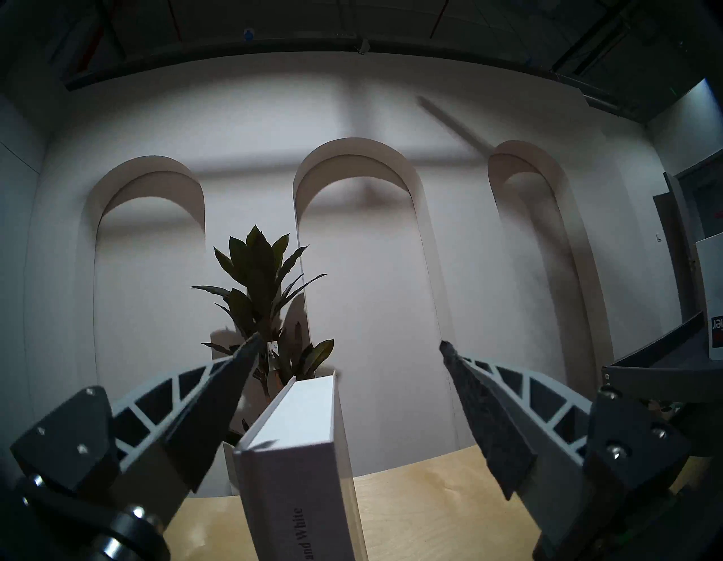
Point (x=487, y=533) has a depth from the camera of 29.4 cm.
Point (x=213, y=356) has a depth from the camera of 135.9 cm.
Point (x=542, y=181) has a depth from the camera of 209.4 cm.
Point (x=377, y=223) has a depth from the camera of 178.8 cm.
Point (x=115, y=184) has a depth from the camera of 149.6 cm.
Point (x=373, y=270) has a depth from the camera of 172.3 cm.
